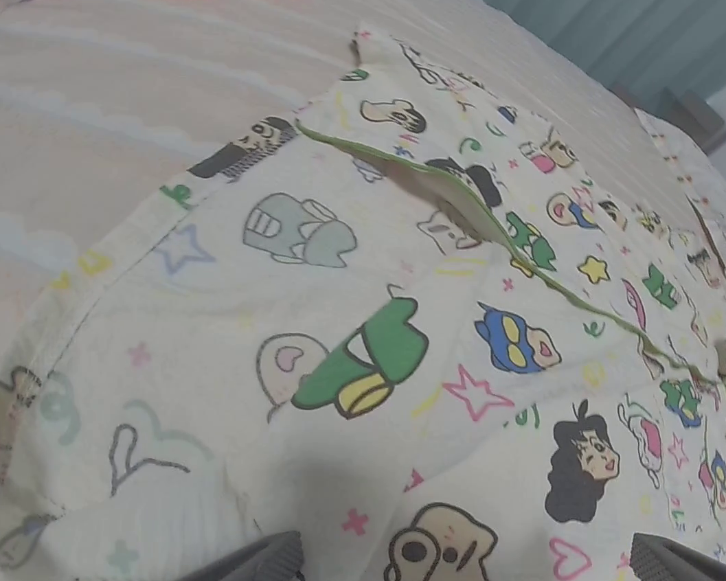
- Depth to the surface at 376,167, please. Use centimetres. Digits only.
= 20.1
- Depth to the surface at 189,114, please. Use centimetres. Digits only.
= 18.0
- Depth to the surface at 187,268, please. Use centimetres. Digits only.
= 12.9
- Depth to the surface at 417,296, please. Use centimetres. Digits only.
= 14.7
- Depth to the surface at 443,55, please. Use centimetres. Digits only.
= 37.5
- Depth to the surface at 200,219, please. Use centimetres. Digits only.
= 14.4
